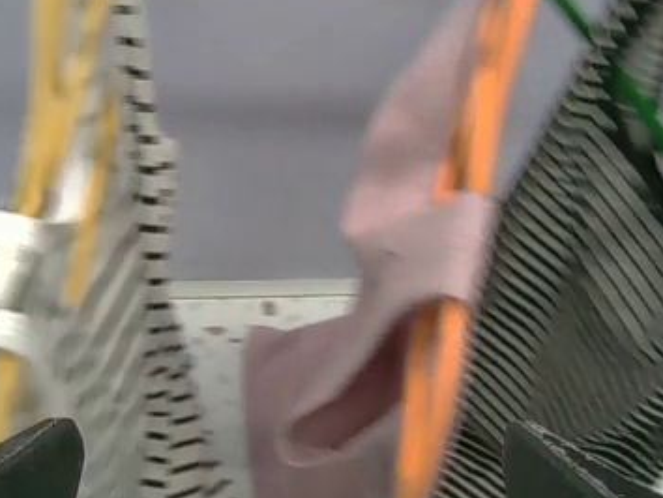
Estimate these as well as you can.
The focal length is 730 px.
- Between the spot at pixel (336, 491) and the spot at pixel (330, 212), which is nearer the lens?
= spot at pixel (336, 491)
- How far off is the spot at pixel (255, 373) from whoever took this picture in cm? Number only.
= 69
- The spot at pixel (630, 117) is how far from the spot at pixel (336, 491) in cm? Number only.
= 38
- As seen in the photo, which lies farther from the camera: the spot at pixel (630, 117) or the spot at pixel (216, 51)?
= spot at pixel (216, 51)
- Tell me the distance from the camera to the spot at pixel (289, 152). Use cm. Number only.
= 67
